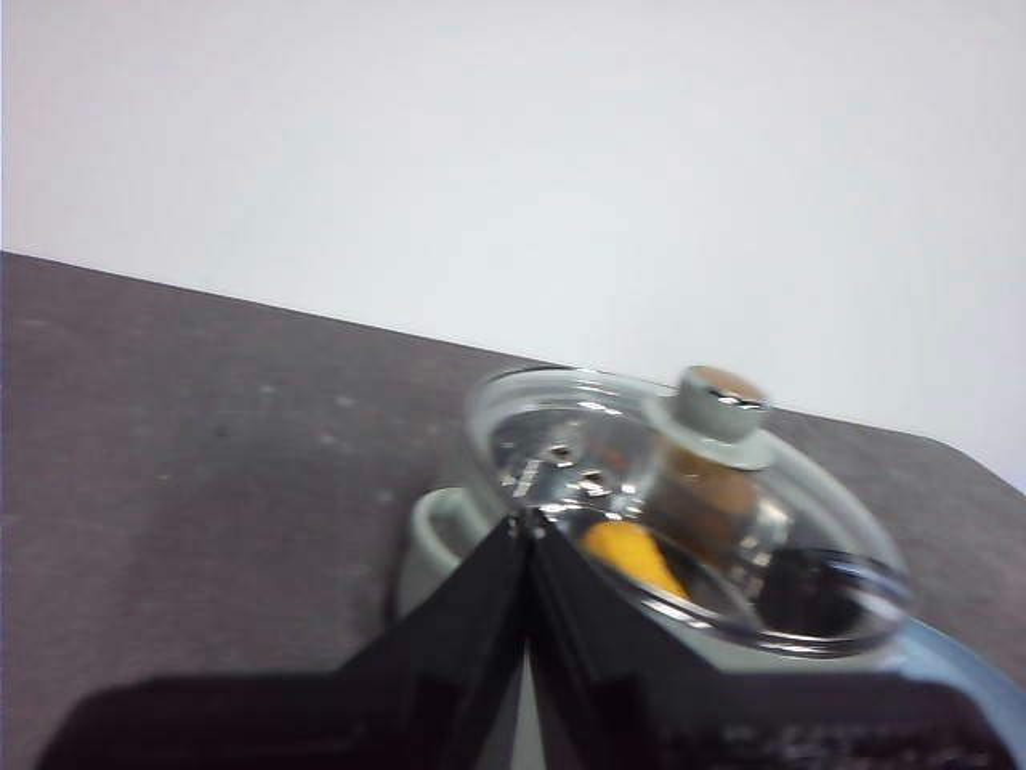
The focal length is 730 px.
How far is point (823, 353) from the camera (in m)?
1.025
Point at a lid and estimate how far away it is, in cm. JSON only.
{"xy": [760, 562], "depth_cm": 44.7}
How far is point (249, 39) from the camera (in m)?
0.663
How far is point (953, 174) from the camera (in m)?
0.913
